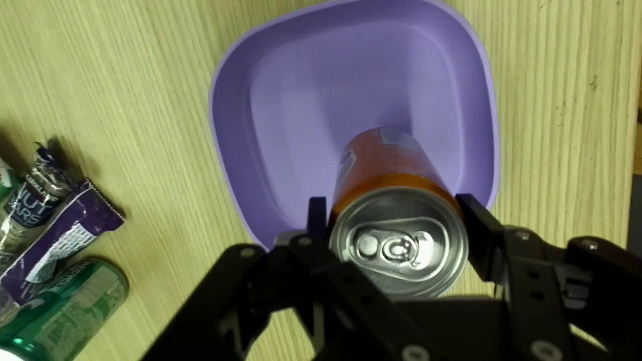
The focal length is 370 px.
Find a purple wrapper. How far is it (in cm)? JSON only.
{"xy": [88, 217], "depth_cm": 30.1}
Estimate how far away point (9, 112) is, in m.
0.293
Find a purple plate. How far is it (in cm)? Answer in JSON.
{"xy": [355, 65], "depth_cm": 25.6}
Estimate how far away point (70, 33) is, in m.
0.266
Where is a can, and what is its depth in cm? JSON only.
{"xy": [397, 233], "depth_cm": 14.6}
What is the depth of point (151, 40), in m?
0.262
